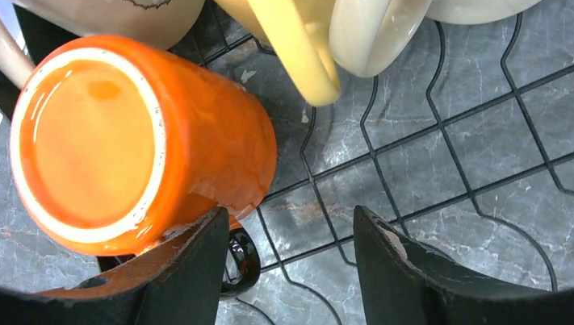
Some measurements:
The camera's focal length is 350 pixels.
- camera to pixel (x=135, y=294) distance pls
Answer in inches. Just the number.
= 2.5
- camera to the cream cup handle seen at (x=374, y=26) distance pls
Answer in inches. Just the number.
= 4.5
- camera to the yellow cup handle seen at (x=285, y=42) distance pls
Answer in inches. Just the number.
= 4.9
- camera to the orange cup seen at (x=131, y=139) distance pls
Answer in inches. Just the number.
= 4.7
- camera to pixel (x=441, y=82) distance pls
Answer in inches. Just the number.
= 7.6
